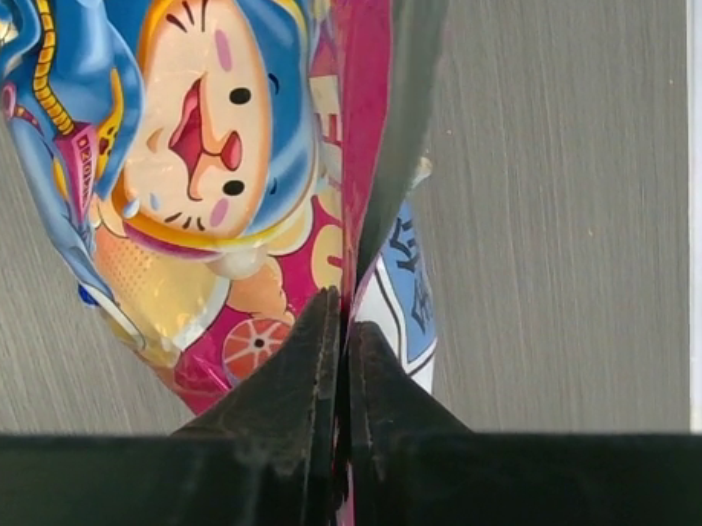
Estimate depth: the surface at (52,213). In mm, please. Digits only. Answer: 216
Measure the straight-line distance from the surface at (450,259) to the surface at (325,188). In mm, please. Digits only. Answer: 317
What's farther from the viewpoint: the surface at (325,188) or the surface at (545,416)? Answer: surface at (545,416)
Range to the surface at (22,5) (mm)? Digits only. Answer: 219
